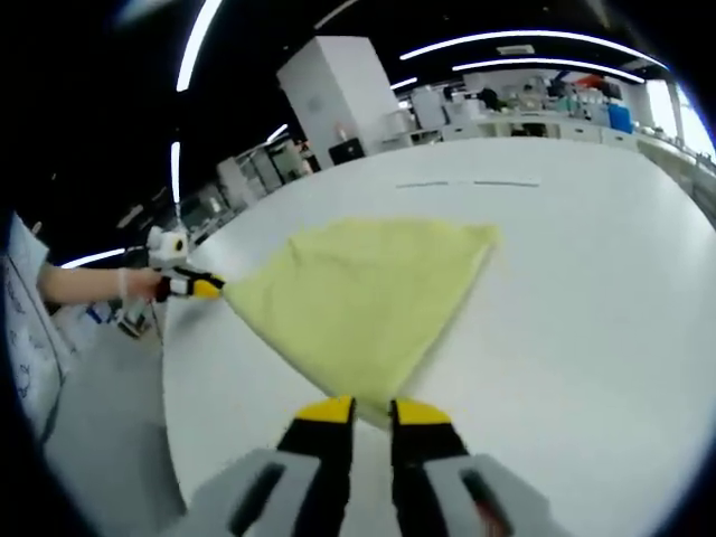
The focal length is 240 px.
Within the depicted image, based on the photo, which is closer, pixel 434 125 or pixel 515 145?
pixel 515 145

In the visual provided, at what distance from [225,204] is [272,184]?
1.34 metres

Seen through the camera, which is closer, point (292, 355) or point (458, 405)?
point (458, 405)

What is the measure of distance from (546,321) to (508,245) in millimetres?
95

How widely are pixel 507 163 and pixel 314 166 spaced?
133.43 inches

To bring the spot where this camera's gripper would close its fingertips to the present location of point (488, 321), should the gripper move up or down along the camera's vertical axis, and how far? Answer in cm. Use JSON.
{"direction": "up", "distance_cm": 3.2}

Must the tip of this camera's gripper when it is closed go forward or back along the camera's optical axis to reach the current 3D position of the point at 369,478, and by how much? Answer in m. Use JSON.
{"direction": "back", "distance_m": 0.032}

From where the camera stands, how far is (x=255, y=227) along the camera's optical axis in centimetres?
73.9

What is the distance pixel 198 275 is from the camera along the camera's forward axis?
380 millimetres

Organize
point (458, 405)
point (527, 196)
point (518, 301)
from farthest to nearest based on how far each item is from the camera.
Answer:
point (527, 196) > point (518, 301) > point (458, 405)

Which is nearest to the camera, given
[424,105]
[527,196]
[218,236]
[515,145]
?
[527,196]

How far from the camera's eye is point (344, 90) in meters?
1.99

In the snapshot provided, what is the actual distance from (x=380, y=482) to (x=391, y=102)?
348.1 centimetres

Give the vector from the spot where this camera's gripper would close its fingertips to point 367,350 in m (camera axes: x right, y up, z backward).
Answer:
(-0.012, 0.010, -0.035)

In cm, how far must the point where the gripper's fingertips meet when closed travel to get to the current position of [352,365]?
3.8

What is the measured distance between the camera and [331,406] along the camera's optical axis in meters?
0.10

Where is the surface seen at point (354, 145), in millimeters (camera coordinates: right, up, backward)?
(-170, 1633, -2364)

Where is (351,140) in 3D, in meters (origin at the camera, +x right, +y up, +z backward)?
(-0.196, 1.693, -2.326)

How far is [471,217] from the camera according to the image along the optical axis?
0.26 m

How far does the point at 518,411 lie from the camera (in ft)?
0.30

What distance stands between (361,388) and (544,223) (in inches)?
9.52

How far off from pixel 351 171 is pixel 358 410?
0.89 meters

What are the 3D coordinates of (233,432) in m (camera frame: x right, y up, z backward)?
(-0.116, -0.125, -0.148)

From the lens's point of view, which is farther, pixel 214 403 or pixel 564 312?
pixel 214 403

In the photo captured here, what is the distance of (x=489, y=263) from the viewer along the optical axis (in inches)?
7.05

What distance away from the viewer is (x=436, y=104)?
172.0cm

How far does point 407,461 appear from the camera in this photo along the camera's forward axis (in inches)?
2.47
